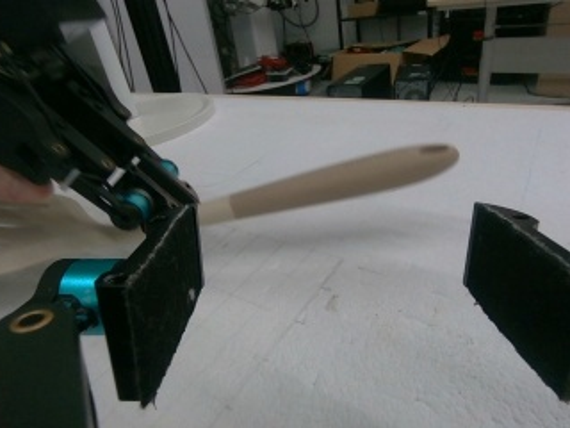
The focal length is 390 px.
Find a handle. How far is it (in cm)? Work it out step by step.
Location: (382, 172)
Edges: (324, 168), (332, 199)
Span in pixels = √((332 - 324)² + (199 - 168)²) = 32 px
True span ≈ 1.6 cm
Distance from the camera = focal length × true span / span in pixels = 390 × 1.6 / 32 = 19.5 cm
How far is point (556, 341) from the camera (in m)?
0.067
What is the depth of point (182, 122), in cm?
44.0
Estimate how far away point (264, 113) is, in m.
0.456
